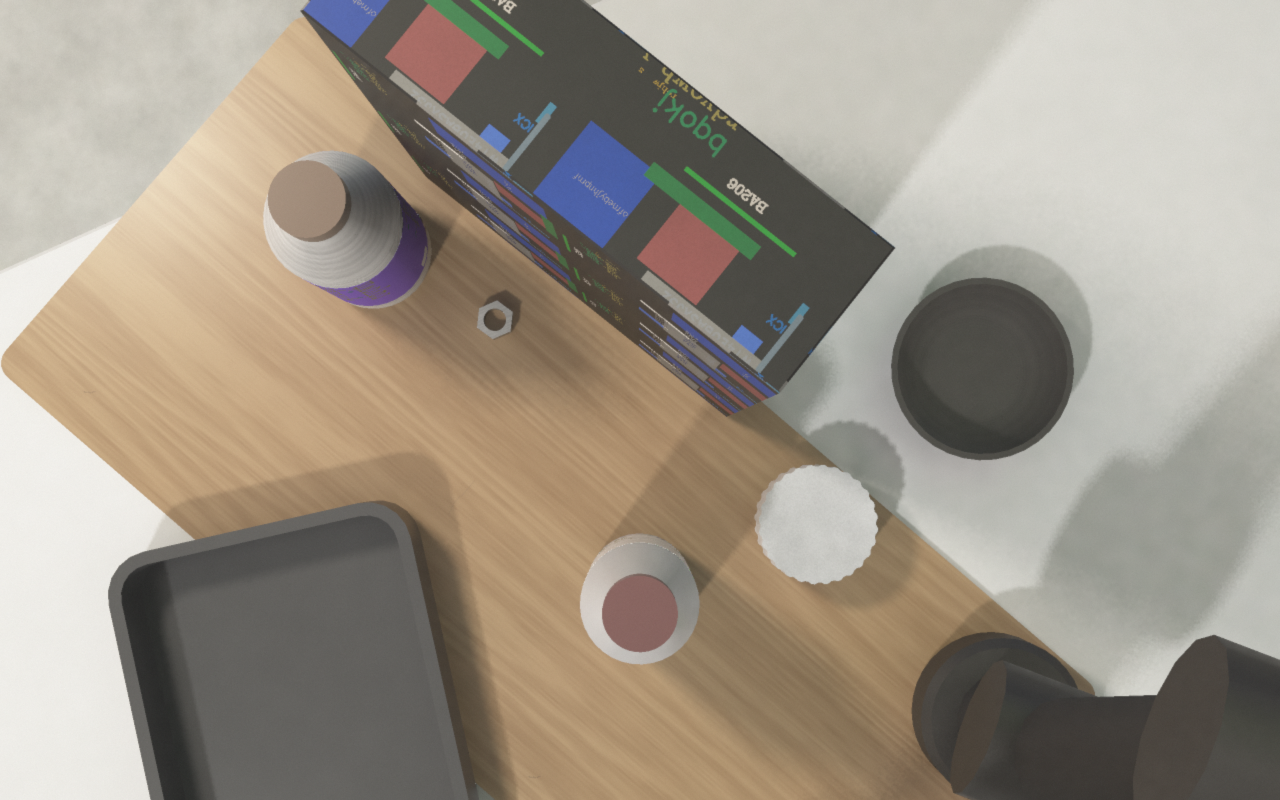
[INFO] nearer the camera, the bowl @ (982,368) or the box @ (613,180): The box
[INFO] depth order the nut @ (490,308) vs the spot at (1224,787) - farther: The nut @ (490,308)
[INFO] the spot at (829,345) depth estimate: 81.8 cm
